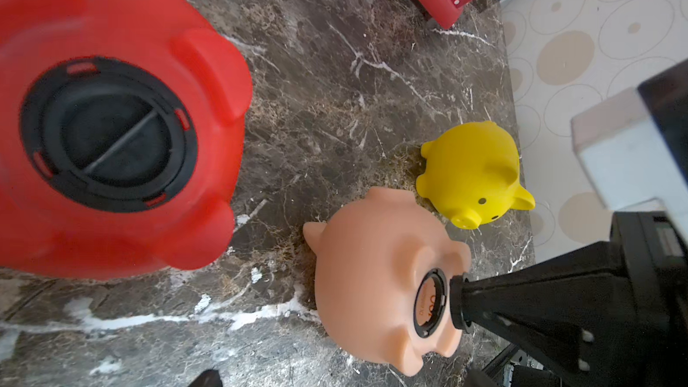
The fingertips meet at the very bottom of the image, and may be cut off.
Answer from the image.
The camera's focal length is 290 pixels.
Question: Distance from the jaw tips to the yellow piggy bank along the approach axis?
Answer: about 23.2cm

Question: How far is the yellow piggy bank laterally from where the fingertips are?
Answer: right: 13.6cm

